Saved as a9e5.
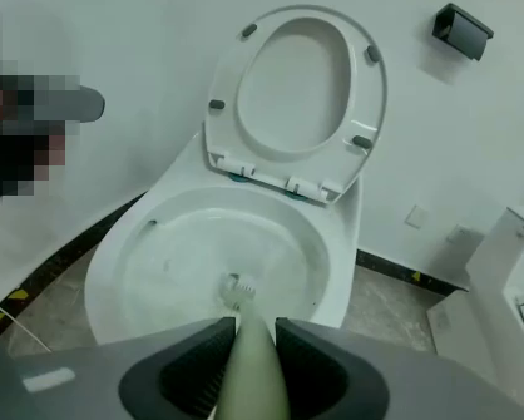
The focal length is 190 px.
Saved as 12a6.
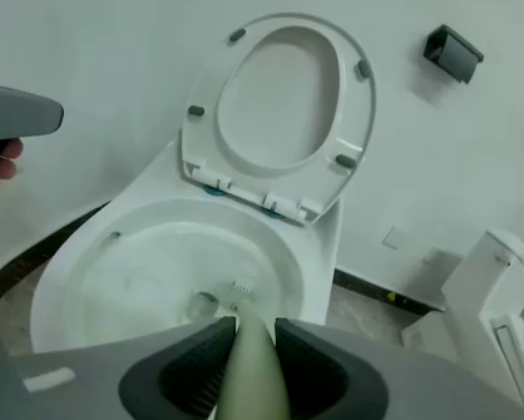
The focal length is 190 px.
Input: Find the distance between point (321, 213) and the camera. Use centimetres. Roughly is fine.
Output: 34 centimeters.
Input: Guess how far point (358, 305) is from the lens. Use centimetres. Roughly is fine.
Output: 76 centimeters.
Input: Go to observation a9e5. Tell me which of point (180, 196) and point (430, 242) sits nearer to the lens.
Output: Point (180, 196).
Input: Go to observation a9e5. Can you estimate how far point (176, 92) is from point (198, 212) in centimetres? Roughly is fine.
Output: 68 centimeters.
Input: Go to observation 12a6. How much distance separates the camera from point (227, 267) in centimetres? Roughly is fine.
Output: 35 centimeters.
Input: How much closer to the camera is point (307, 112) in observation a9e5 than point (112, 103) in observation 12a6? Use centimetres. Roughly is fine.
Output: 21 centimeters.
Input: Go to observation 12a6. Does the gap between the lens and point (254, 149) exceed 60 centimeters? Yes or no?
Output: No.
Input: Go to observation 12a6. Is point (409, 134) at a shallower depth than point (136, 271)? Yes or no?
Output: No.
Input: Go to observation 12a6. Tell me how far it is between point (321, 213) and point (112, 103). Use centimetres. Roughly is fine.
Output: 84 centimeters.
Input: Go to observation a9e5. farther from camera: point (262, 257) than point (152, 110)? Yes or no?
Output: No.
